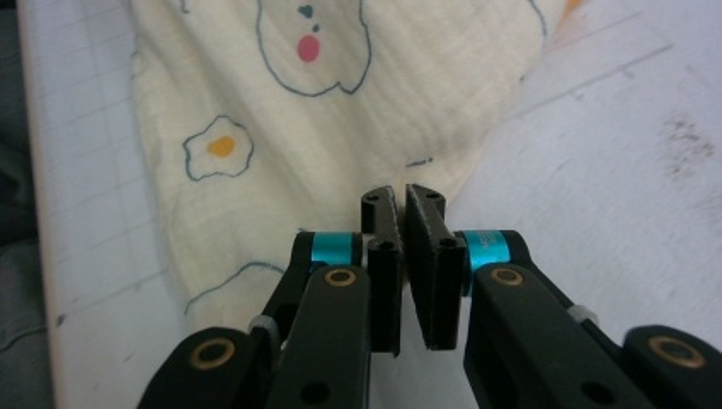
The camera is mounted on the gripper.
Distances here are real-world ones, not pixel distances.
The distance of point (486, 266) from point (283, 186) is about 6.5cm.
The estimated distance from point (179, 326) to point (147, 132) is 7.5cm.
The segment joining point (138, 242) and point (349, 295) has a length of 9.1cm.
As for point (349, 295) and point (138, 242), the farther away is point (138, 242).
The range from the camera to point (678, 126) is 12.8cm.
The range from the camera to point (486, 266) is 7.3cm.
